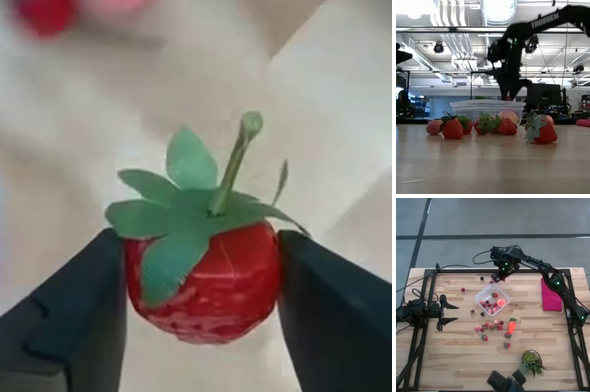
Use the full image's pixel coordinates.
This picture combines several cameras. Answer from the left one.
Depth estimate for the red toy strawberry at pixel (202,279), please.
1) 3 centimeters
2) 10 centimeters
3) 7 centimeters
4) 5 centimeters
2
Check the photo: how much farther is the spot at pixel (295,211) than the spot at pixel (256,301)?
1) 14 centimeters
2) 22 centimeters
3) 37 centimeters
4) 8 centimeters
4
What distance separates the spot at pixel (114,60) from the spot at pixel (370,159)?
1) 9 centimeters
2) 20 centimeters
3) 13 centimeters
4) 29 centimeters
1
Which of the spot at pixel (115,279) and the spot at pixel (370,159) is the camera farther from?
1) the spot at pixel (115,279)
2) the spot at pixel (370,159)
2
